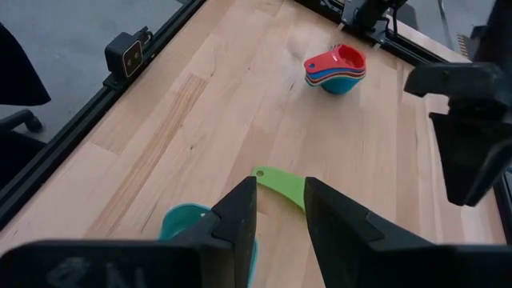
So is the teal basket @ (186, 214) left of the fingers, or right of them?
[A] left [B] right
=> A
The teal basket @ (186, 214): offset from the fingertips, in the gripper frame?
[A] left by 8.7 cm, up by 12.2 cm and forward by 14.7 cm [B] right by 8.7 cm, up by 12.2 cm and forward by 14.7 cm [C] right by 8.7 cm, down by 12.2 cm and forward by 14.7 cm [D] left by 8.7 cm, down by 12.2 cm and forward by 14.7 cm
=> D
